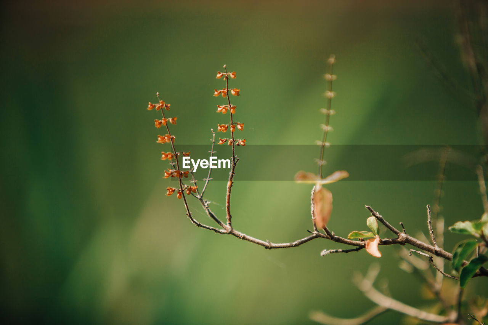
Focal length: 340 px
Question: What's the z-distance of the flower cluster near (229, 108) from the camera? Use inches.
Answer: 8.5 in

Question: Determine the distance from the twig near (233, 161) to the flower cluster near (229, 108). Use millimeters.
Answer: 34 mm

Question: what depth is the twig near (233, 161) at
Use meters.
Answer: 0.216 m

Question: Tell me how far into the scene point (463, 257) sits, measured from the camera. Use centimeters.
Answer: 19.7 cm

